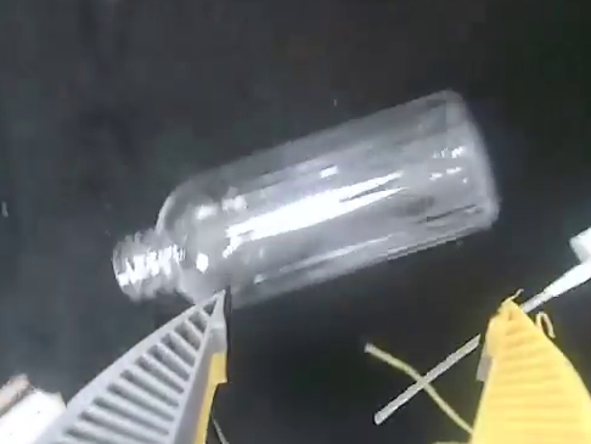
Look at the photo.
Give the true size of the uncapped bottle at (324, 200) along its longest axis. A rough figure will do.
5in
What depth would a depth sensor at the camera report for the uncapped bottle at (324, 200)? A rough figure will do.
7in
